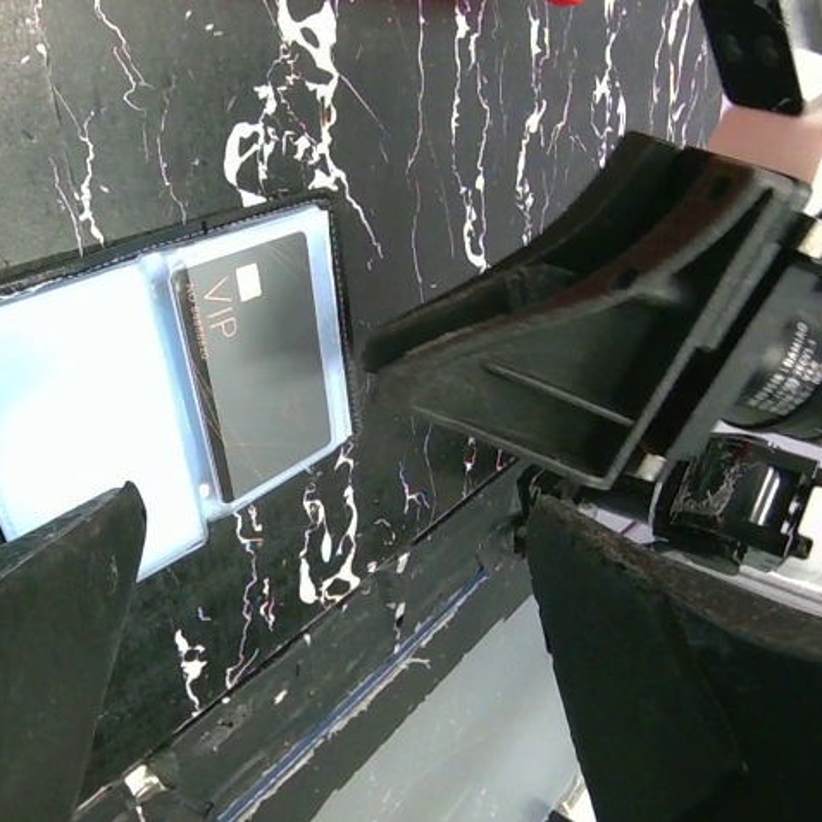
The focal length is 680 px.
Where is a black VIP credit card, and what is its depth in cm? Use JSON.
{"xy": [245, 302], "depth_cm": 22.1}
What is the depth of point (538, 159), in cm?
36.3
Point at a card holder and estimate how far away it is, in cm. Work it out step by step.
Location: (173, 361)
Edges: (92, 255), (176, 557)
Apparent size = √((176 - 92)² + (557 - 255)²) = 313 px
Physical size ≈ 10.2 cm
Depth = focal length · physical size / apparent size = 680 · 10.2 / 313 = 22.2 cm
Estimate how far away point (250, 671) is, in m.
0.29
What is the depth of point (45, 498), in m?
0.19
